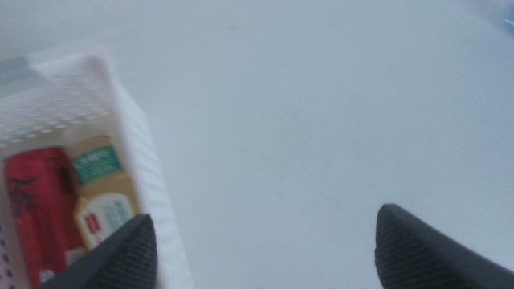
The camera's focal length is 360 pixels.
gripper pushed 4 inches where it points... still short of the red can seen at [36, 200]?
Yes
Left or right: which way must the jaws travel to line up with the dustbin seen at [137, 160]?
Left
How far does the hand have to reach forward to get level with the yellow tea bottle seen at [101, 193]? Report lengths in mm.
174 millimeters
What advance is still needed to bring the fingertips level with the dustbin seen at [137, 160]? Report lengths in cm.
17.1 centimeters
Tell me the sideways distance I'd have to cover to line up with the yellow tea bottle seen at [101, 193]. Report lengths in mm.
135 millimeters left
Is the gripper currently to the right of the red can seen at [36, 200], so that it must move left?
Yes
